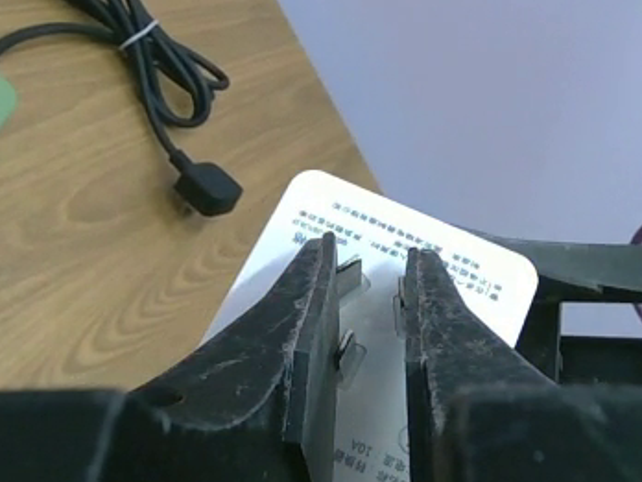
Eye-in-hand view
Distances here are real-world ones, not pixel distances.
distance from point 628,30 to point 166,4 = 16.0 inches.
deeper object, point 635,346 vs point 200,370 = Point 635,346.
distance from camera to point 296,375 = 3.4 inches.
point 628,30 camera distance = 24.5 inches.
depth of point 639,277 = 10.1 inches.
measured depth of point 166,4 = 22.4 inches.
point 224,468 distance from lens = 2.1 inches.
